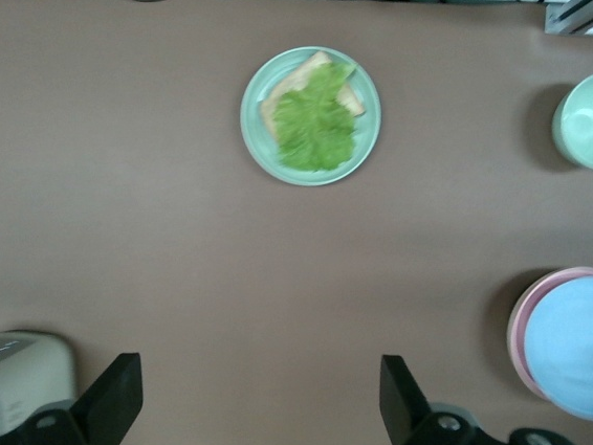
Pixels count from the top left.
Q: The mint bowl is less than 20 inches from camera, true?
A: no
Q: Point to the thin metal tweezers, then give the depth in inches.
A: not in view
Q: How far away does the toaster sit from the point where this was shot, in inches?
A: 19.0 inches
